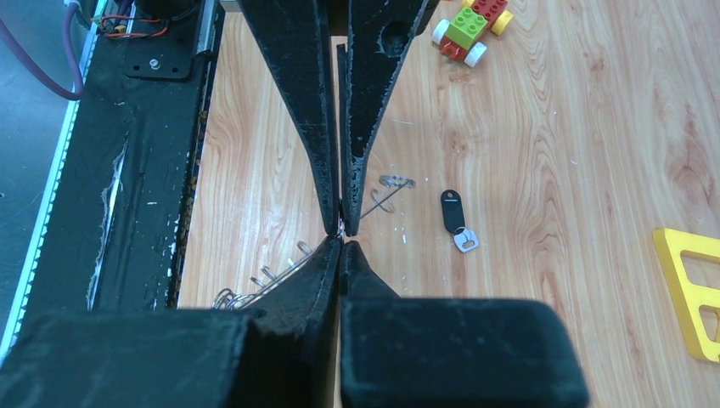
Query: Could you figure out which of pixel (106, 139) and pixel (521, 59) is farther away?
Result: pixel (521, 59)
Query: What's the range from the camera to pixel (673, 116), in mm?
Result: 443 mm
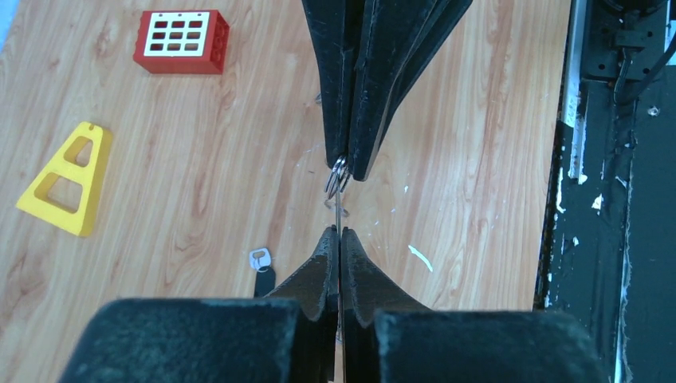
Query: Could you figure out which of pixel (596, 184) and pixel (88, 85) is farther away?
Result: pixel (88, 85)
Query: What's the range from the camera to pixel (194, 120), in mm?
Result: 407 mm
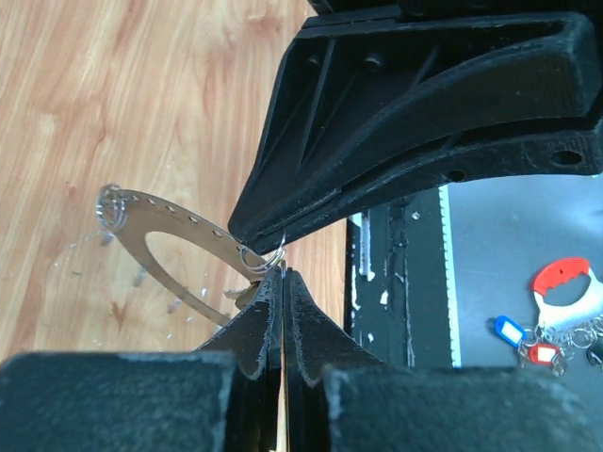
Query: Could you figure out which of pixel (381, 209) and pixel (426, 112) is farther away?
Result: pixel (381, 209)
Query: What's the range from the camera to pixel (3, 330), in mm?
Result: 290 mm
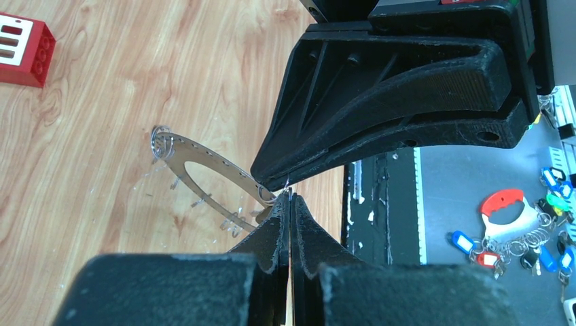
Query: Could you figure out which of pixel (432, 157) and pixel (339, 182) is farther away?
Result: pixel (432, 157)
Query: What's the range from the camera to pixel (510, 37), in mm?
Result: 81 mm
